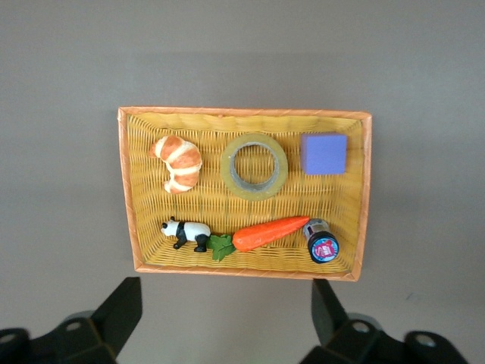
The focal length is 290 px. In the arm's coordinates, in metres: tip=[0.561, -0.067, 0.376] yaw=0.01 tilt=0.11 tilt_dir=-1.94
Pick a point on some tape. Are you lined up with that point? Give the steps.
Tape: pixel (253, 165)
Going straight down, the gripper lands at: (247, 180)
Offset right in the image: about 0.010 m
Offset up in the image: about 0.026 m
Image right, in the arm's axes = (cos(yaw), sin(yaw)) = (cos(0.01), sin(0.01)) = (1.000, 0.010)
Image up, in the arm's axes = (-sin(yaw), cos(yaw)) = (-0.010, 1.000)
Move = offset right * image right + offset up * image up = 0.010 * (1.000, 0.010) + 0.026 * (-0.010, 1.000) = (0.010, 0.026) m
Target = tip + move = (0.561, -0.067) + (0.010, 0.026) = (0.571, -0.041) m
Distance to move = sqrt(0.010^2 + 0.026^2) = 0.028 m
Lined up (within 0.02 m)? 0.028 >= 0.02, so no
